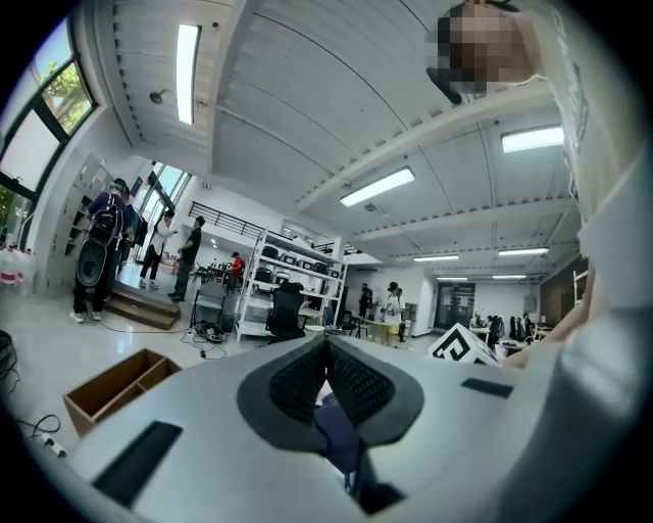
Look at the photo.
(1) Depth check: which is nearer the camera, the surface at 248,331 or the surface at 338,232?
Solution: the surface at 248,331
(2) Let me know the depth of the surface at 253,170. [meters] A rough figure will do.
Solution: ~2.4 m
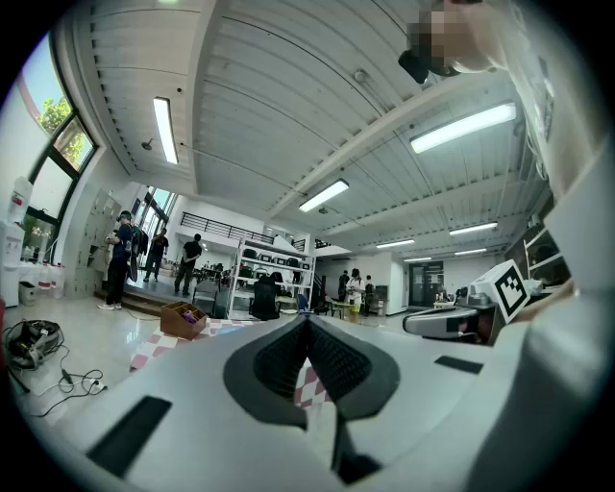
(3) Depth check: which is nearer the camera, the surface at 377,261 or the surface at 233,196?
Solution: the surface at 233,196
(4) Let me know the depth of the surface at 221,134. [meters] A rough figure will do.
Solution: ~1.6 m
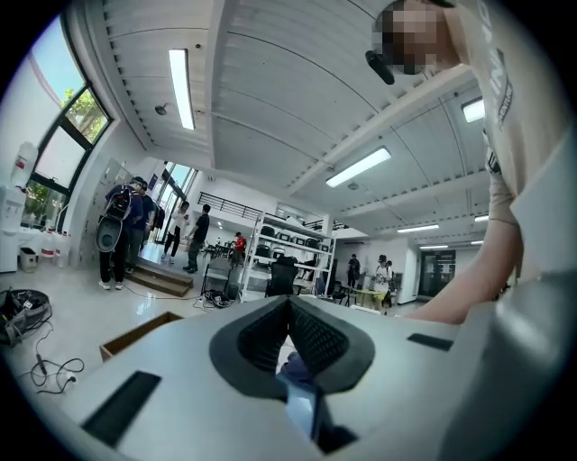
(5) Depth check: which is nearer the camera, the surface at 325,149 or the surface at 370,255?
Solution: the surface at 325,149
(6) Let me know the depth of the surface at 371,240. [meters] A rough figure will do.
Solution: ~5.1 m
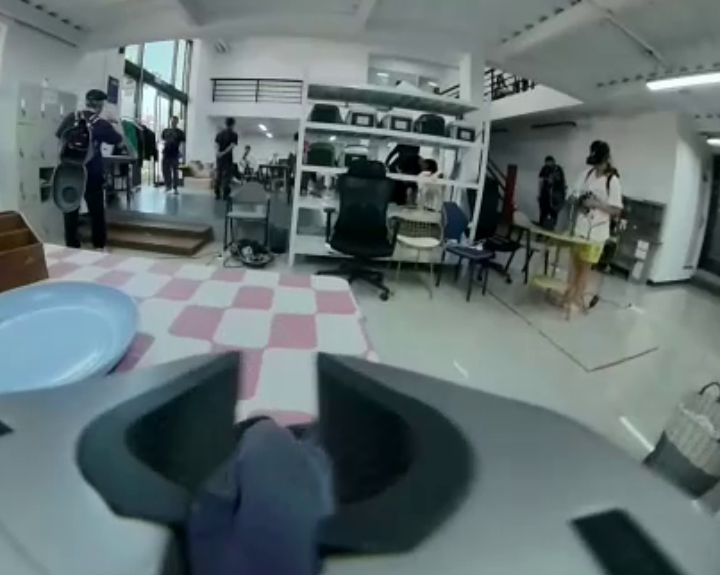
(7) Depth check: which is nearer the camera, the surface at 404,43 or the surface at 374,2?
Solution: the surface at 374,2
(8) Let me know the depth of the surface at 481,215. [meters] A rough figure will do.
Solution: ~3.2 m
